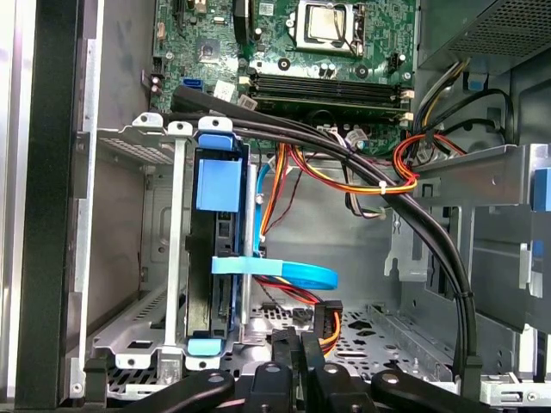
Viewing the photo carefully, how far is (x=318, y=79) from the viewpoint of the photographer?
0.312 m

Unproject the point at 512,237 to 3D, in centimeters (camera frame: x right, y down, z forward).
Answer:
(13.4, 1.5, 19.0)

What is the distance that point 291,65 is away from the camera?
1.039 feet

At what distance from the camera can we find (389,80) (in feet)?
1.059

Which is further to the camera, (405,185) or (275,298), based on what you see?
(275,298)

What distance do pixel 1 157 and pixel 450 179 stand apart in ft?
1.300

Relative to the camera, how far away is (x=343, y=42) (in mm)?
314

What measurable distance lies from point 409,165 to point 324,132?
0.277 feet

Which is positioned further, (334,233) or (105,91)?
(334,233)

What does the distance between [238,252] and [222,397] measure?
0.304ft

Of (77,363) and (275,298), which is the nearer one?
(77,363)

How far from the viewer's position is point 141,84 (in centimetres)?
29.1

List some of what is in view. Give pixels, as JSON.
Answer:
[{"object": "flat blue data cable", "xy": [284, 274]}]

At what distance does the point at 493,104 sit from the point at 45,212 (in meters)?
0.390

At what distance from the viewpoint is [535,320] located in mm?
171

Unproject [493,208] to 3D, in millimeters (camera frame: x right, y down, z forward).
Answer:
(134, -1, 207)

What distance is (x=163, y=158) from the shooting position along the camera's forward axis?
0.894 feet

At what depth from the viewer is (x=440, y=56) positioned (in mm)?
309
